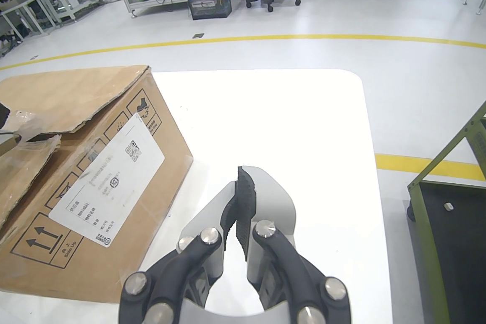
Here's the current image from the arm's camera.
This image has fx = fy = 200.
the white label longest visible dimension: 127 millimeters
